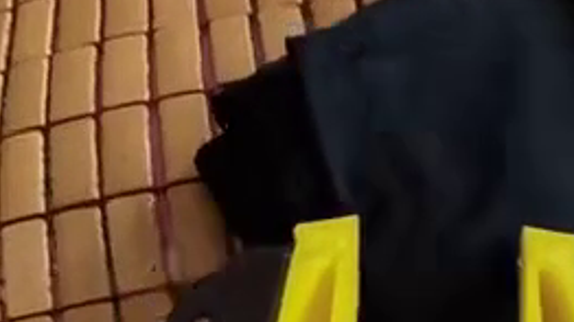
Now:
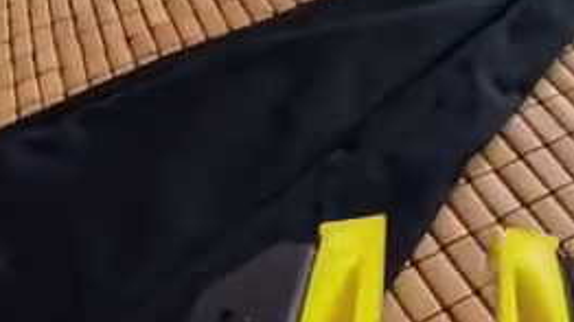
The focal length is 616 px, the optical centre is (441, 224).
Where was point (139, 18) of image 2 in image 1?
out of view
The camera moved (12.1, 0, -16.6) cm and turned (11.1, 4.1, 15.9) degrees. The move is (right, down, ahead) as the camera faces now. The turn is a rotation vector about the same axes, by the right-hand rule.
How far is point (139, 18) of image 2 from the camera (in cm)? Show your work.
Match in image 1: out of view, so can't triangulate
Estimated depth ≈ 55.3 cm
